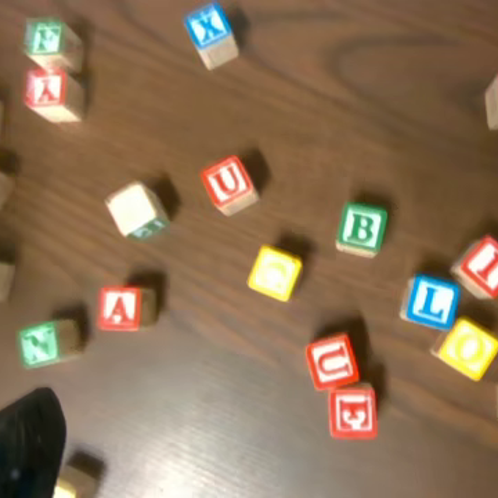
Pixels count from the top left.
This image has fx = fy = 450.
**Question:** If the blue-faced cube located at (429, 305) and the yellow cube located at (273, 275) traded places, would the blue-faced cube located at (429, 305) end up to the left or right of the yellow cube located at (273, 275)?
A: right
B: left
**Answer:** B

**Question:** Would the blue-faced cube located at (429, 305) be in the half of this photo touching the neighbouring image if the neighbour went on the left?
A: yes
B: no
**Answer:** B

